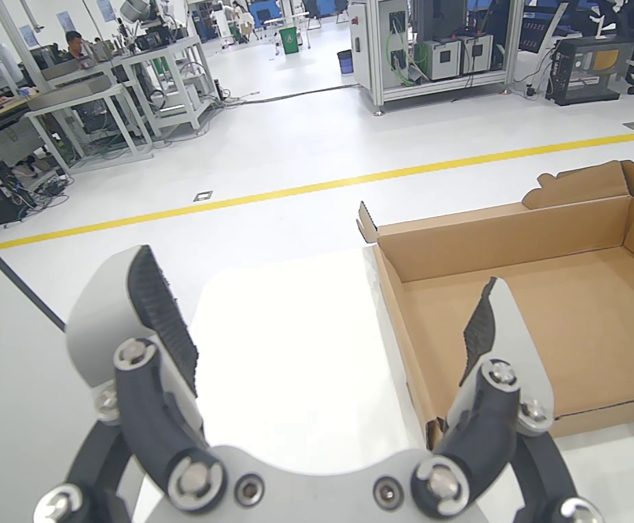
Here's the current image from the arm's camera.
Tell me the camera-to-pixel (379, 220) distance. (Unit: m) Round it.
around 1.7 m

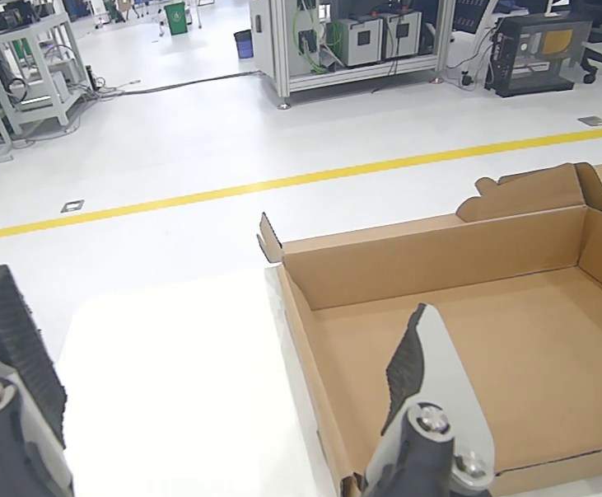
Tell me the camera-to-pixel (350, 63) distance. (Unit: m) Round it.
around 3.0 m

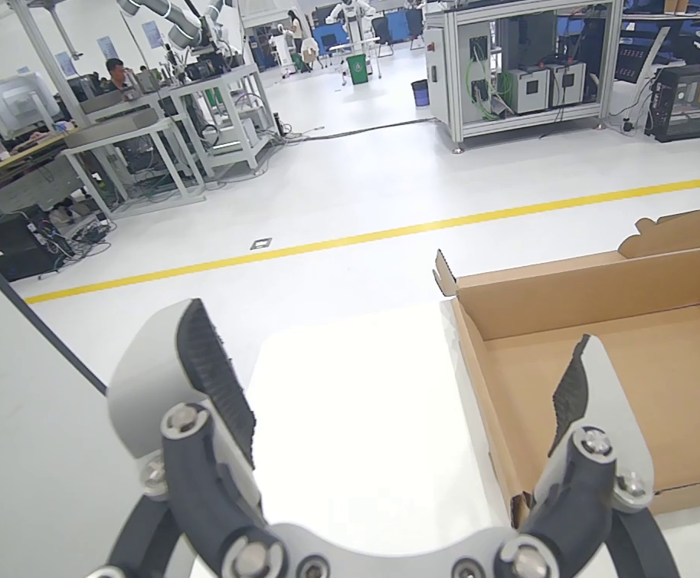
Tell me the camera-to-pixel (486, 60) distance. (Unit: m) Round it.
around 2.7 m

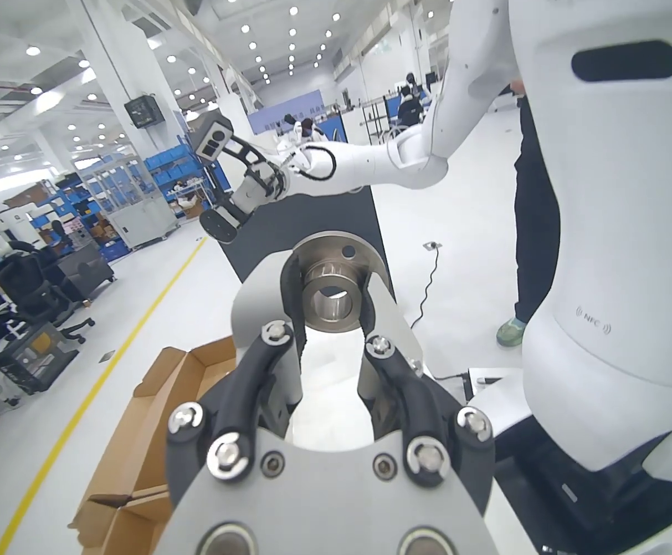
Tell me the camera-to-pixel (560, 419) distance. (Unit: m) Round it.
around 0.3 m

